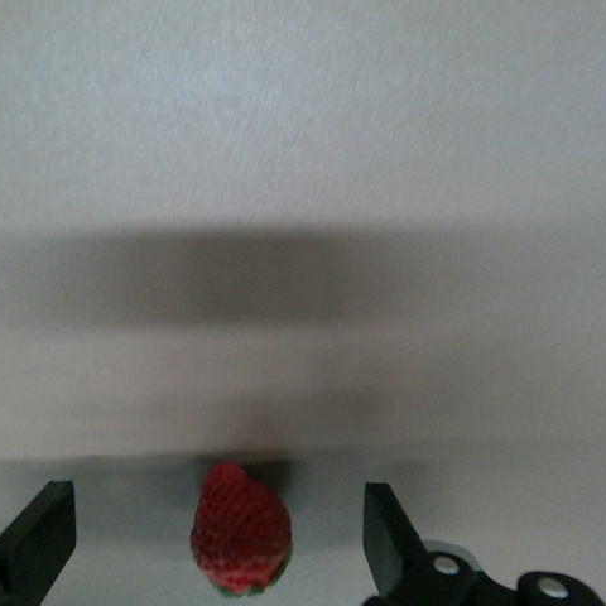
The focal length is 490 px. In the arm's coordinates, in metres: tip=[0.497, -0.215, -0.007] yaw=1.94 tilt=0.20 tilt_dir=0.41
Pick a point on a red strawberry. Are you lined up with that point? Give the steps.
Red strawberry: at (243, 529)
Spot straight below the gripper: (220, 493)
Gap right in the image: about 0.008 m
Gap up in the image: about 0.005 m, ignoring height (the point only appears below the landing spot because of the viewpoint)
Image right, in the arm's axes = (cos(yaw), sin(yaw)) = (cos(1.94), sin(1.94)) = (-0.361, 0.933)
Image up, in the arm's axes = (-sin(yaw), cos(yaw)) = (-0.933, -0.361)
Move = gap right * image right + gap up * image up = 0.008 * (-0.361, 0.933) + 0.005 * (-0.933, -0.361) = (-0.008, 0.006) m
Target = tip + move = (0.497, -0.215) + (-0.008, 0.006) = (0.489, -0.209) m
Distance to move = sqrt((-0.008)^2 + 0.006^2) = 0.010 m
Lined up (within 0.02 m)? 0.010 < 0.02, so yes
